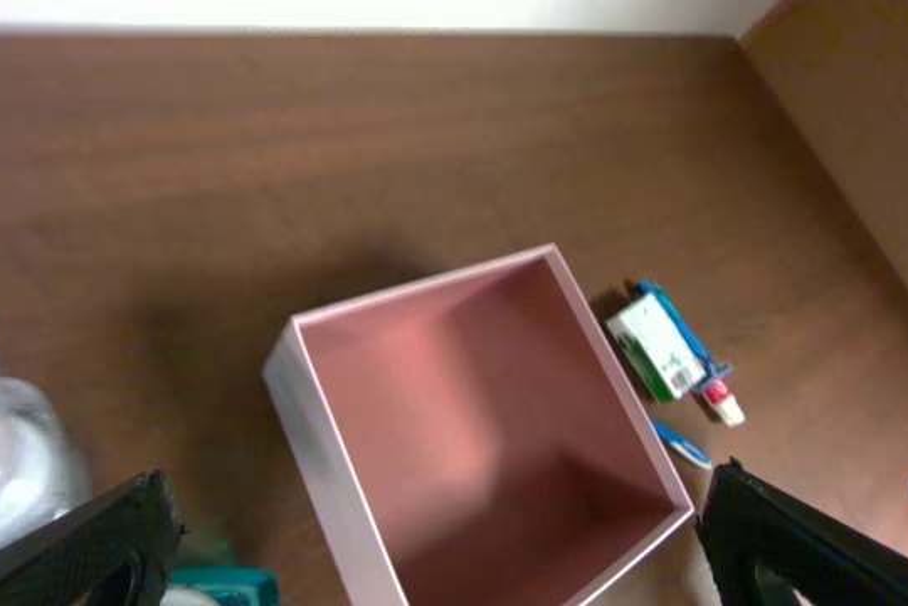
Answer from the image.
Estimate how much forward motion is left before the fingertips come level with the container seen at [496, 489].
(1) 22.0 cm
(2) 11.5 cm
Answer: (1) 22.0 cm
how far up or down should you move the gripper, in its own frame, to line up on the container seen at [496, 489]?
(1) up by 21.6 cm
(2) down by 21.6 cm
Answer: (2) down by 21.6 cm
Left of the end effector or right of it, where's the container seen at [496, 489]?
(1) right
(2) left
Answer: (1) right
